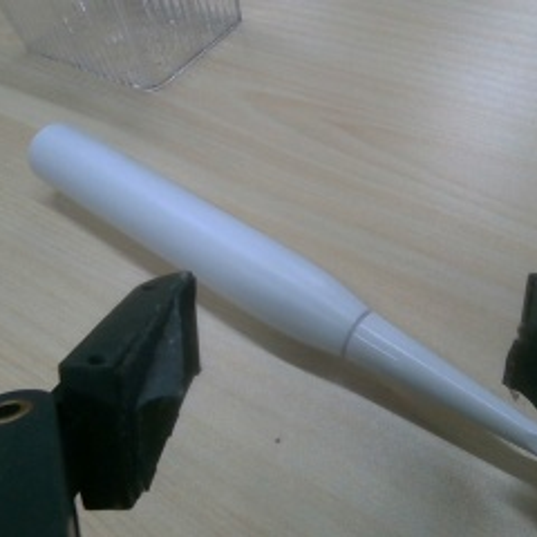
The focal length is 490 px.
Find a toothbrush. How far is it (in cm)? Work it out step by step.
Location: (220, 253)
Edges: (307, 345), (341, 287)
Span in pixels = √((341 − 307)² + (345 − 287)²) = 67 px
Real span ≈ 2.0 cm
Distance = focal length × real span ÷ span in pixels = 490 × 2.0 ÷ 67 = 14.6 cm
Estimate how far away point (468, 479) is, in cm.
13.2
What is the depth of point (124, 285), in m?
0.175
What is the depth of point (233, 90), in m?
0.238
